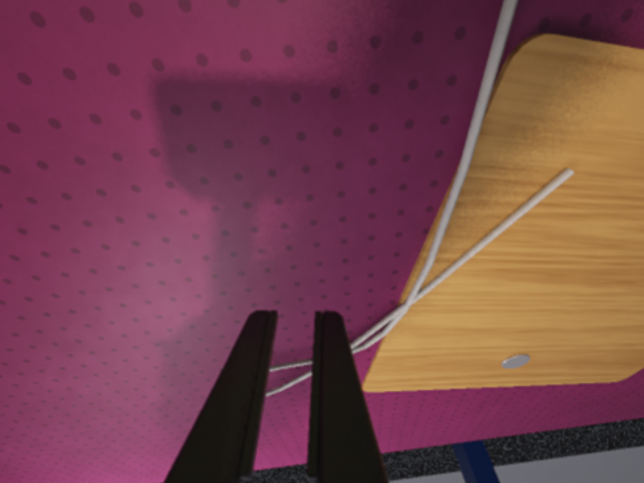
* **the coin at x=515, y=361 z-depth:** 24 cm.
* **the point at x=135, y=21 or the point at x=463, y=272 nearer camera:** The point at x=135, y=21.
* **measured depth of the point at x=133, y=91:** 10 cm.
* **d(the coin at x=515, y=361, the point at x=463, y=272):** 14 cm.
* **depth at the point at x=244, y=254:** 15 cm.
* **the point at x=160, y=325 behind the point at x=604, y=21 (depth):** 9 cm.
